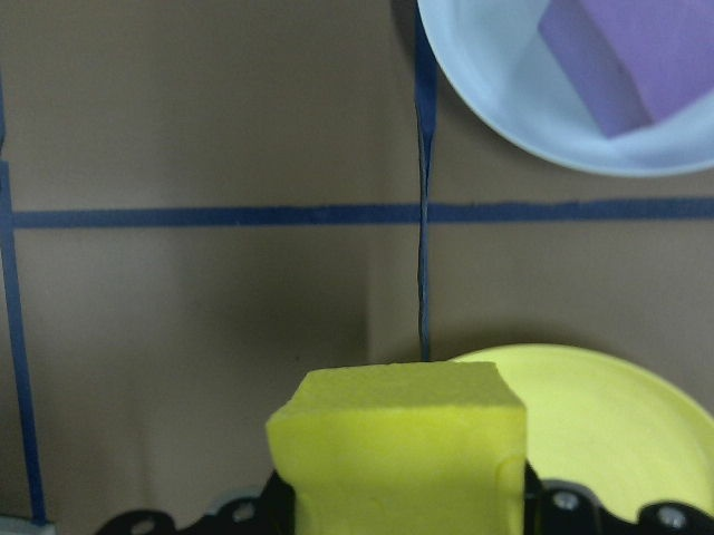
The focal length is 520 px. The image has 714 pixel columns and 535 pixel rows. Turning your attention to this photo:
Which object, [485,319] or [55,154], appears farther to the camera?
[55,154]

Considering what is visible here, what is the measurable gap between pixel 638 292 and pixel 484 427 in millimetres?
150

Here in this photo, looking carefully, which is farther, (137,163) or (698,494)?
(137,163)

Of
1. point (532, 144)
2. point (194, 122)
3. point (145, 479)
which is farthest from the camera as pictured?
point (145, 479)

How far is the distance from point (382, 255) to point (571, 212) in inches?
3.59

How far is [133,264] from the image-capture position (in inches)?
11.27

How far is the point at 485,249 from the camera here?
247 mm

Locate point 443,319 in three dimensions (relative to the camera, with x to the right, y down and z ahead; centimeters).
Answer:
(4.1, 2.6, 25.6)

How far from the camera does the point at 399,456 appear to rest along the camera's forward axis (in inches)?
5.12

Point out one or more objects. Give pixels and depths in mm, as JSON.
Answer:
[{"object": "yellow foam block", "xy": [396, 440], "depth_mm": 131}, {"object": "yellow plate", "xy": [607, 428], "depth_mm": 244}]

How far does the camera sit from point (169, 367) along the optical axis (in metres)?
0.29

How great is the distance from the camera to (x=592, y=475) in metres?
0.25

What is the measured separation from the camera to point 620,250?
0.24 m

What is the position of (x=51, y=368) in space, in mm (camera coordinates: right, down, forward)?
(-185, 61, 307)

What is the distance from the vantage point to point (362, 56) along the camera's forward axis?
0.25m

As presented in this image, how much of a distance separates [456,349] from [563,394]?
54 mm

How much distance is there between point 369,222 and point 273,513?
0.543ft

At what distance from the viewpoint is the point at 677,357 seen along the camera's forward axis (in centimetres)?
23.8
